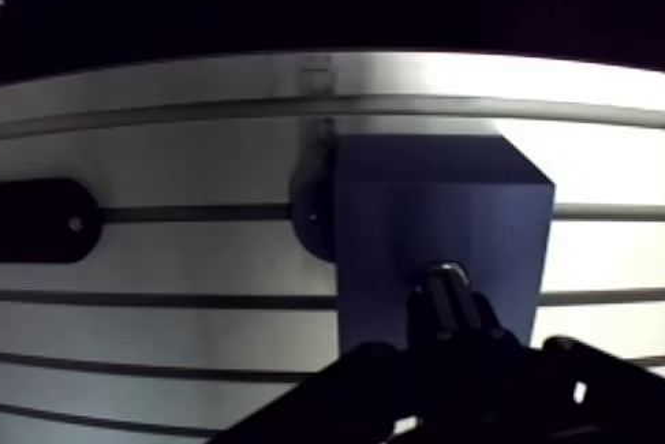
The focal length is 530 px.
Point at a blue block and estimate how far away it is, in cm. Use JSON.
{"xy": [443, 198], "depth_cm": 16.8}
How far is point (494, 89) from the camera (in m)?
0.219
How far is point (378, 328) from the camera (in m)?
0.188
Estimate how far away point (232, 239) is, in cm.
25.3
